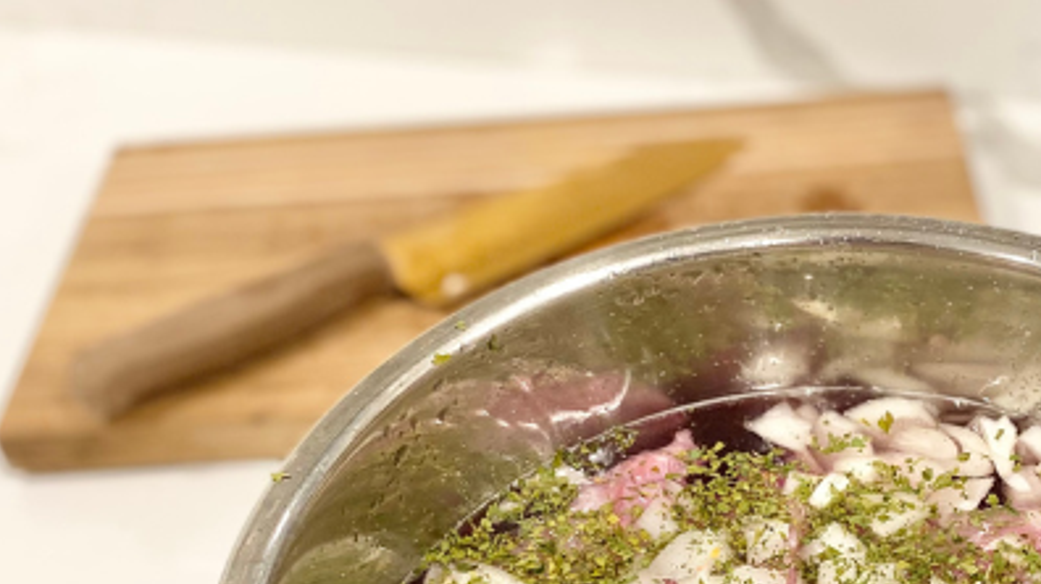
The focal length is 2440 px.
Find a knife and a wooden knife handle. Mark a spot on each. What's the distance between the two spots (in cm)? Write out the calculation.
Knife: pixel (390, 272), depth ≈ 89.7 cm
Wooden knife handle: pixel (224, 330), depth ≈ 86.8 cm
Difference in the image plane ≈ 5.9 cm
Depth difference = 89.7 - 86.8 = 2.9 cm
Total distance = √(difference in the image plane² + depth difference²) = √(5.9² + 2.9²) = 6.6 cm
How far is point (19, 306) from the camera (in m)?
0.953
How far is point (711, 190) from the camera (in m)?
0.935
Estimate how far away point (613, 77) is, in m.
1.042
